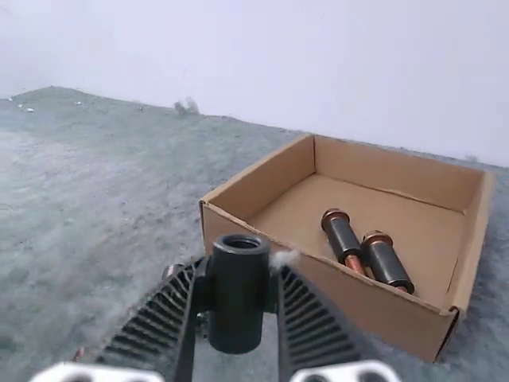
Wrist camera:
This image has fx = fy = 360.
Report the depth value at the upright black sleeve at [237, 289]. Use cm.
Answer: approximately 10.7 cm
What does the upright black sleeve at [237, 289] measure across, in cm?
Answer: approximately 1.8 cm
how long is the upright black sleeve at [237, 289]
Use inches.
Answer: approximately 1.5 in
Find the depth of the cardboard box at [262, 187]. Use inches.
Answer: approximately 10.8 in
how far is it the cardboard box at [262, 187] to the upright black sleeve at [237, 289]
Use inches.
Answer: approximately 6.7 in
